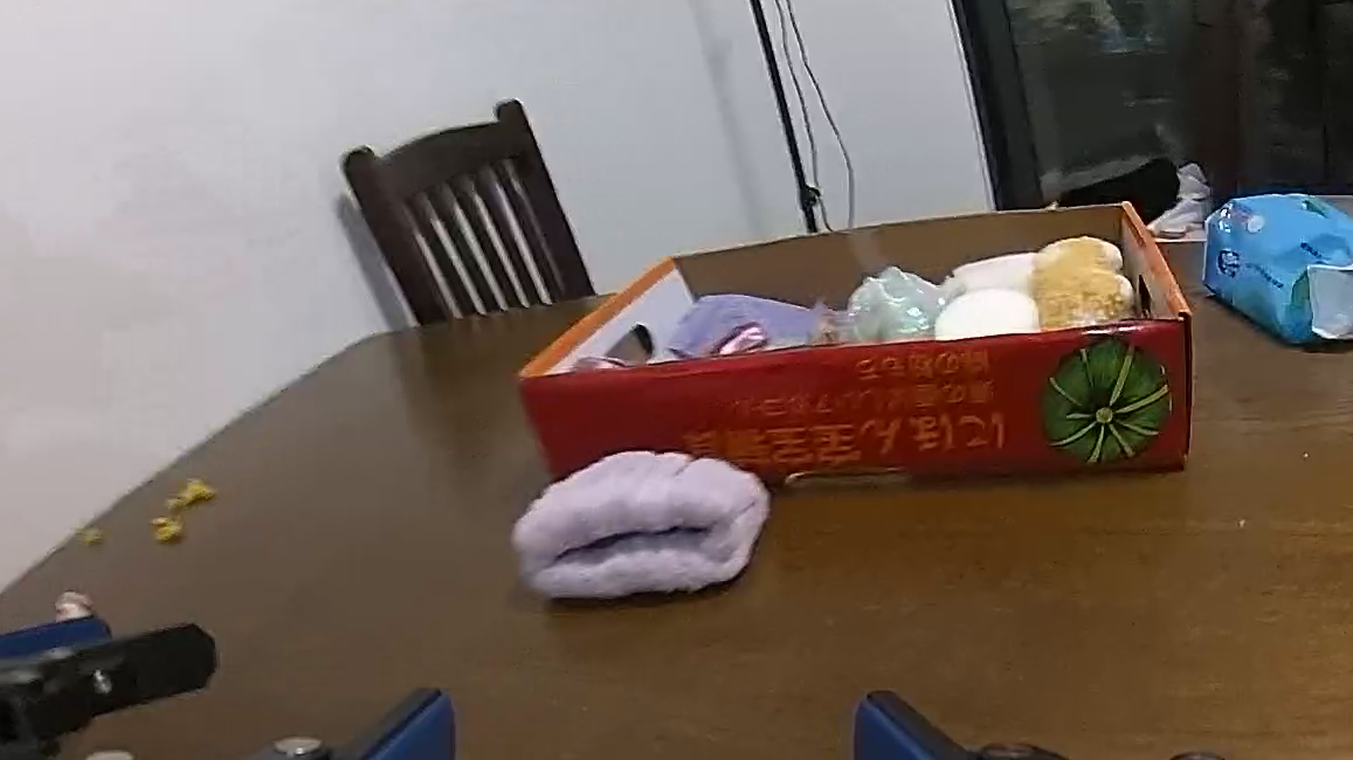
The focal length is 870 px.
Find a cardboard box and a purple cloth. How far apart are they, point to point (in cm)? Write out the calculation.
Cardboard box: pixel (1074, 399), depth ≈ 33.2 cm
Purple cloth: pixel (639, 520), depth ≈ 35.1 cm
Offset across the image ≈ 18.8 cm
Depth offset = 35.1 - 33.2 = 1.9 cm
Distance = sqrt(offset across the image^2 + depth offset^2) = sqrt(18.8^2 + 1.9^2) = 18.9 cm
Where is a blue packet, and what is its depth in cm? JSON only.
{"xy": [1288, 261], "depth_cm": 39.2}
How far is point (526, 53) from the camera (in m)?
1.328
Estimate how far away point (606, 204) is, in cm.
154.5
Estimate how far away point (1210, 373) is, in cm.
39.2
